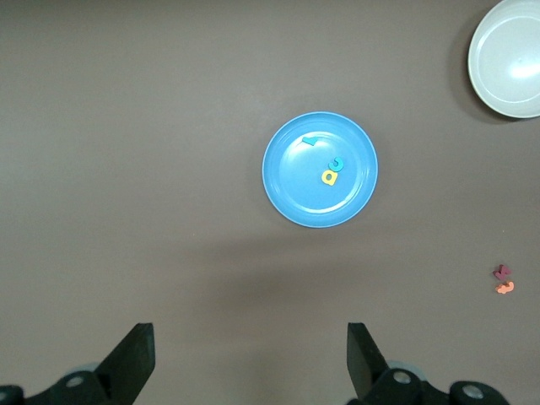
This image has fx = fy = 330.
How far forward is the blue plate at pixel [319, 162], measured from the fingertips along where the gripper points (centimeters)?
41.9 cm.

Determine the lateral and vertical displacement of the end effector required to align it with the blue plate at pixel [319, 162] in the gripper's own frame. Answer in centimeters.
Right: 9.1 cm, then up: 10.2 cm.

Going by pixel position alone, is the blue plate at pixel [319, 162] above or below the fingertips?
Above.

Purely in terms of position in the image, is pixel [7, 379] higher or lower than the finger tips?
Lower.

